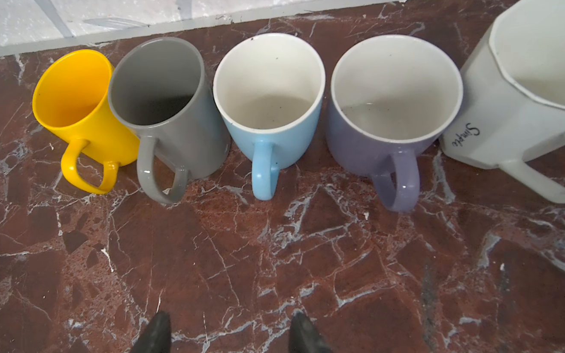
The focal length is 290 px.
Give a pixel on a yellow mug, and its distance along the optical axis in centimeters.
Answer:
(83, 101), 27.0 centimeters

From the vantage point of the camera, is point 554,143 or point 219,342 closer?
point 554,143

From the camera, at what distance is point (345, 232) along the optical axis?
11.12 inches

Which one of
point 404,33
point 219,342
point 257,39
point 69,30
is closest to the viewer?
point 257,39

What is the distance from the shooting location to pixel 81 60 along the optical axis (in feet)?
0.803

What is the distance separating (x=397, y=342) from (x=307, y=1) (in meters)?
0.368

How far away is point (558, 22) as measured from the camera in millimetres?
226

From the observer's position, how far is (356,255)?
276 mm

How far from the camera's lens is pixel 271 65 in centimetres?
25.0

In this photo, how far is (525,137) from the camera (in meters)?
0.222

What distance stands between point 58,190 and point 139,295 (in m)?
0.161

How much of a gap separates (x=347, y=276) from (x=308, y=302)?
0.130 ft

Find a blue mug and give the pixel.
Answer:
(269,101)

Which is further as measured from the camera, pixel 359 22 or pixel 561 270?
pixel 359 22

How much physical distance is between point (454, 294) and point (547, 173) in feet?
0.420

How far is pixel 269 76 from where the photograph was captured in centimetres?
26.0

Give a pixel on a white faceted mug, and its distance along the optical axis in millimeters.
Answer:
[546, 88], 259 millimeters

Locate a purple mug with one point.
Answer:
(391,110)

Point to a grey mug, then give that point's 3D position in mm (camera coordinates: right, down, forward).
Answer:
[168,101], at (-112, -68, 263)

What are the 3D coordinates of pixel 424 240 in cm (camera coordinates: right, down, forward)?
(11.7, 5.0, 27.9)

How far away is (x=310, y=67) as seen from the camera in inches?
9.02

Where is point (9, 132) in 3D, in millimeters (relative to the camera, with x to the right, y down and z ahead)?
(-374, -56, 330)
